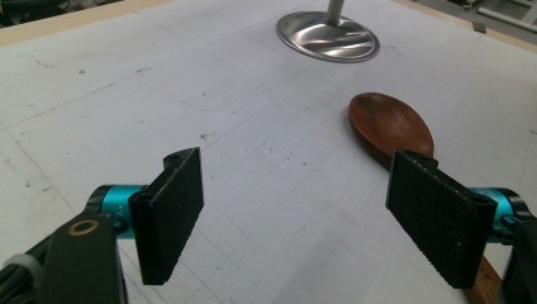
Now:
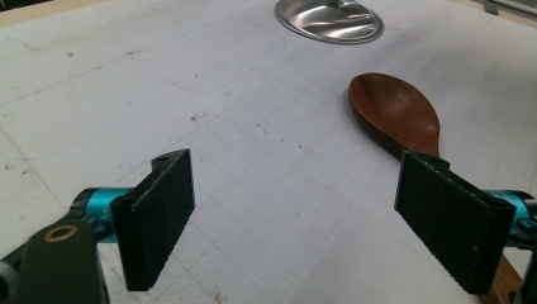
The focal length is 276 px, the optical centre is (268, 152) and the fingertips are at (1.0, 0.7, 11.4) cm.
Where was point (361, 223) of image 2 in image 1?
[363, 238]
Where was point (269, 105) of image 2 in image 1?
[274, 123]
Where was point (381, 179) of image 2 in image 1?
[381, 194]
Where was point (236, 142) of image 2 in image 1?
[244, 160]
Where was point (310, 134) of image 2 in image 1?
[314, 152]
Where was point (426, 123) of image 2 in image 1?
[420, 141]
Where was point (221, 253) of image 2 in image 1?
[234, 268]
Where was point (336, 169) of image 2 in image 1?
[338, 185]
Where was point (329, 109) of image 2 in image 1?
[331, 127]
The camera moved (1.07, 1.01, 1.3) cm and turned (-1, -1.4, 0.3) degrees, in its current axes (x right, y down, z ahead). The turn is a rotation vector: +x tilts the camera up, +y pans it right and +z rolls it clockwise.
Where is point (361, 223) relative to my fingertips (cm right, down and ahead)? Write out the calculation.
In image 1: (363, 238)
Lens distortion: small, but the parallax is too slight for a reliable depth
Depth by eye ≈ 17.7 cm
Right of the camera = (x - centre x) · depth / focal length = (361 - 268) · 17.7 / 276 = 6.0 cm
Down from the camera = (y - centre y) · depth / focal length = (223 - 152) · 17.7 / 276 = 4.6 cm
From the fingertips = (right, down, depth) - fingertips = (6.0, 4.6, 17.7) - (1.0, 0.7, 11.4) = (5.0, 3.9, 6.3) cm
Between the fingers? no
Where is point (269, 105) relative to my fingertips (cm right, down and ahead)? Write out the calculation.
In image 1: (274, 123)
Lens distortion: small
With the camera's turn undone = (274, 123) rotated by (1, 1.4, -0.3) degrees = (281, 118)
Parallax in y = 118 - 105 = 13 px
Pixels from centre = 118 - 152 = -34 px
Depth = (focal length · move down - pixels from centre · move ahead) / parallax = (276 · 1.01 - (-34) · 1.3) / 13 = (278.76 - (-44.2)) / 13 = 322.96 / 13 = 24.8 cm
Right of the camera = (x - centre x) · depth / focal length = (269 - 268) · 24.8 / 276 = 0.1 cm
Down from the camera = (y - centre y) · depth / focal length = (105 - 152) · 24.8 / 276 = -4.2 cm
From the fingertips = (right, down, depth) - fingertips = (0.1, -4.2, 24.8) - (1.0, 0.7, 11.4) = (-0.9, -4.9, 13.4) cm
Between the fingers? no
